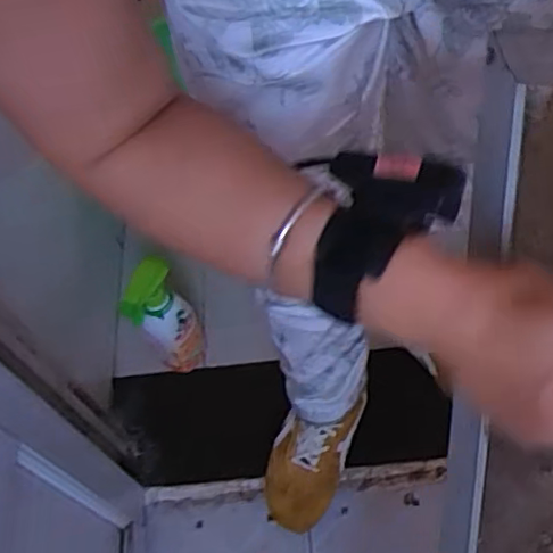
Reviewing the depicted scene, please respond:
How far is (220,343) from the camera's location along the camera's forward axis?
111.0 cm

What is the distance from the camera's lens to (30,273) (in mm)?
1030

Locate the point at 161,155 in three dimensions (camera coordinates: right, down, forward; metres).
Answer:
(-0.059, -0.063, 0.365)

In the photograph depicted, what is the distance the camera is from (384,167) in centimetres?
37.0

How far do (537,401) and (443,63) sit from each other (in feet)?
1.129

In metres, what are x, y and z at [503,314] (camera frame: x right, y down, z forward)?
(0.106, 0.018, 0.316)

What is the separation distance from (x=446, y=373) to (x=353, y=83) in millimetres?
562

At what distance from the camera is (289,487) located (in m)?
0.921

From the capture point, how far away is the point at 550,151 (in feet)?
1.203

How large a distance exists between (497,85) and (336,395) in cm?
55.2

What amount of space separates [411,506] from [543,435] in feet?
2.225

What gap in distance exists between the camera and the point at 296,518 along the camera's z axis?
0.900 metres

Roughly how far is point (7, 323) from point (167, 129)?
16.89 inches

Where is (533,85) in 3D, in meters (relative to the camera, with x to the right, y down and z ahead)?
(0.138, -0.102, 0.361)

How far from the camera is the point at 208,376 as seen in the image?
3.792 feet

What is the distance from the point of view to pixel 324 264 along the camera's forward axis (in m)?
0.344

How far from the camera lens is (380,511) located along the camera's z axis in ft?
3.111
